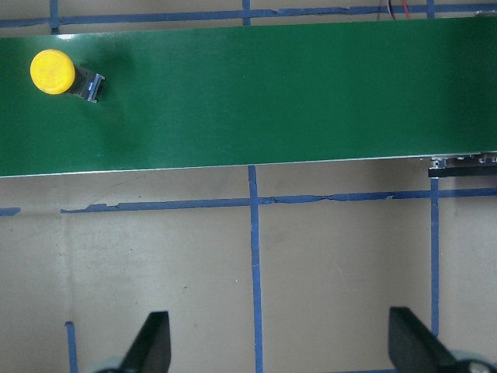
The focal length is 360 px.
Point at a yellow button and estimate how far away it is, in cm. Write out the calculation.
Pixel: (52, 70)
Edges: (30, 71), (74, 71)
Size in the image = 74 − 30 = 44 px
Physical size ≈ 3.9 cm
Distance = focal length × physical size ÷ size in the image = 360 × 3.9 ÷ 44 = 31.9 cm
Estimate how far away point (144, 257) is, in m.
0.477
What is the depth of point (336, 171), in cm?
47.3
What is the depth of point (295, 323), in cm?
48.6
